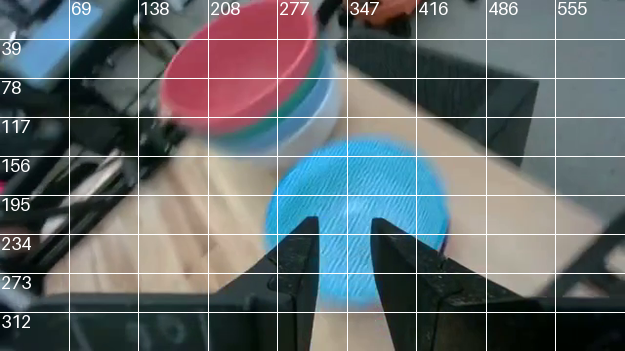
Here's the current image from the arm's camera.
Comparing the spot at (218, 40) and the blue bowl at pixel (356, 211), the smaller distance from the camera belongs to the blue bowl at pixel (356, 211).
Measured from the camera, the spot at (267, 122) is 260 mm away.
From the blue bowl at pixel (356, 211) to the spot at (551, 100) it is 1385 mm.
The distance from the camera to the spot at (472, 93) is 784 mm.
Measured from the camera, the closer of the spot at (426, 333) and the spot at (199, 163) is the spot at (426, 333).
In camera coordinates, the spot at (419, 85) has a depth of 868 mm.
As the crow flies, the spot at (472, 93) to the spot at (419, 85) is 141 mm.
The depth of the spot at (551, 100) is 1225 mm.
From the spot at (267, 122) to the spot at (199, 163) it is 450 mm.
